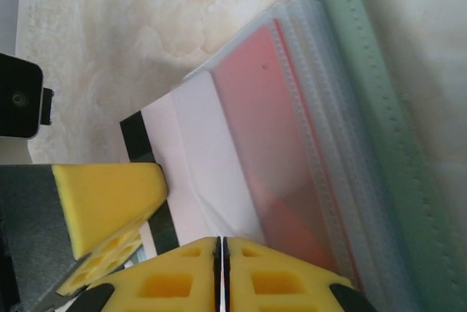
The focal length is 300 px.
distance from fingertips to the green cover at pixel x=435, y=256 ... 5.6 cm
